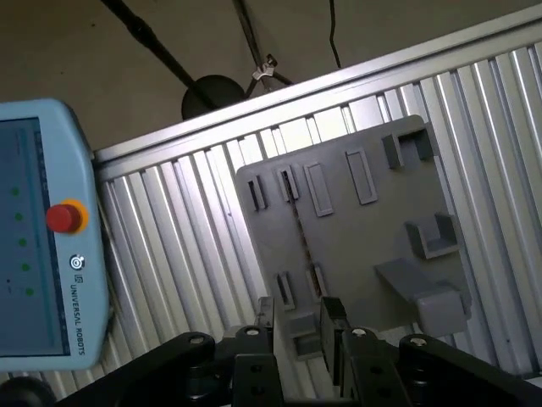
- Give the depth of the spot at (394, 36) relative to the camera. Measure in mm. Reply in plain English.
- Maybe 1088 millimetres.
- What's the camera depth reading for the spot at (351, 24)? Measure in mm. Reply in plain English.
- I'd say 1099 millimetres.
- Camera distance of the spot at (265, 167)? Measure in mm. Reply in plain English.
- It's about 362 millimetres away.
